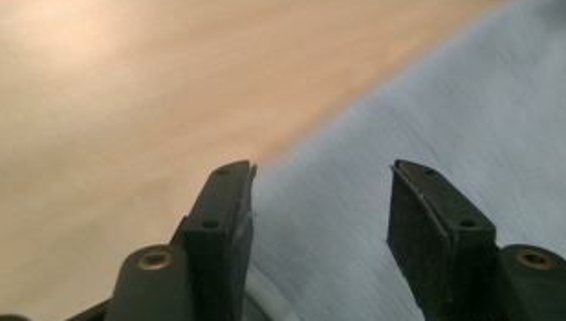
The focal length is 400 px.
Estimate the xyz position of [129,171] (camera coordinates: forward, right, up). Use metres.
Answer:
(0.157, -0.061, -0.004)

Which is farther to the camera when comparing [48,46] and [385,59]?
[385,59]

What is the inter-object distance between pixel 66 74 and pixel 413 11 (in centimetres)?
23.3

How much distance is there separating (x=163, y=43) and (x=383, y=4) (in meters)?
0.166

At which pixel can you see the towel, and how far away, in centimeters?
(482,147), 20.2 centimeters

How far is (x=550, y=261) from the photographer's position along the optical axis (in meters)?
0.067

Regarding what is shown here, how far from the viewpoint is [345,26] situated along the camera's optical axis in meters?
0.258

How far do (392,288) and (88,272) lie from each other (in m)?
0.105

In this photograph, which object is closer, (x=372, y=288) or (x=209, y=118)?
(x=372, y=288)

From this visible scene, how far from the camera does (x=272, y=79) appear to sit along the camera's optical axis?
0.209 meters

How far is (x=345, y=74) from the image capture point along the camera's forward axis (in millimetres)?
227

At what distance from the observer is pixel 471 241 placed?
7.1 centimetres

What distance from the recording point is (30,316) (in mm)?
120

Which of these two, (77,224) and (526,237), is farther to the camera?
(526,237)

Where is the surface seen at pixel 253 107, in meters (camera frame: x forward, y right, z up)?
(0.194, -0.014, 0.026)

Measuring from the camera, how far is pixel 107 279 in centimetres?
13.2

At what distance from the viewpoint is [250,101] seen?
0.641 feet

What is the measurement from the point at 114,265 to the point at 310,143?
0.090 meters
